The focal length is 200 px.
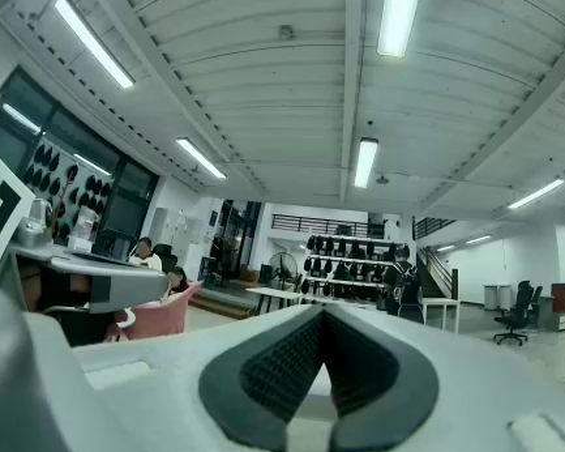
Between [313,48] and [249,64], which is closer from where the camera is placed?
[313,48]

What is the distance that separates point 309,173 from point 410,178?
182.5 centimetres

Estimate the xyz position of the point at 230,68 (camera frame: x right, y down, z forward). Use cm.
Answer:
(-57.9, -151.7, 162.5)

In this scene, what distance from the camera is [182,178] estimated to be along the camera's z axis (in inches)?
177.17

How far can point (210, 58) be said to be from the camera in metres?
1.523

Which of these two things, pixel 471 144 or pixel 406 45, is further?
pixel 471 144

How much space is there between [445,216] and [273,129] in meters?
4.029

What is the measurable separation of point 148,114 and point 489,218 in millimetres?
7033

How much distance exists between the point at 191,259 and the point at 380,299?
4.197 m

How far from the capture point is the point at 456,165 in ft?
7.089

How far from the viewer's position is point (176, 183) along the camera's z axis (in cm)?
449.1

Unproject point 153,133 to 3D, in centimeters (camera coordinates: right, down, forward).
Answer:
(-234.2, -154.8, 309.1)

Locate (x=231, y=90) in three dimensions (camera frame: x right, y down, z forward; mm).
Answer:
(-619, -1470, 1930)

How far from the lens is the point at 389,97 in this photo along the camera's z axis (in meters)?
1.516

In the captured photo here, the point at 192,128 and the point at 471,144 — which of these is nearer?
the point at 471,144

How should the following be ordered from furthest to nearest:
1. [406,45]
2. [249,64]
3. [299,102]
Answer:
[299,102]
[249,64]
[406,45]

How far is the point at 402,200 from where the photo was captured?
151.08 inches

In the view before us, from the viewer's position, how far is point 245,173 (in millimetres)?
3817

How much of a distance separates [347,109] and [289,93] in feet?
2.137

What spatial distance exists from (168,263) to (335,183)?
10.395 feet

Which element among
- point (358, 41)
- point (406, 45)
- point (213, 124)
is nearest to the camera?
point (406, 45)

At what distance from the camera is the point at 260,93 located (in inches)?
74.79

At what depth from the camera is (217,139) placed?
9.198ft
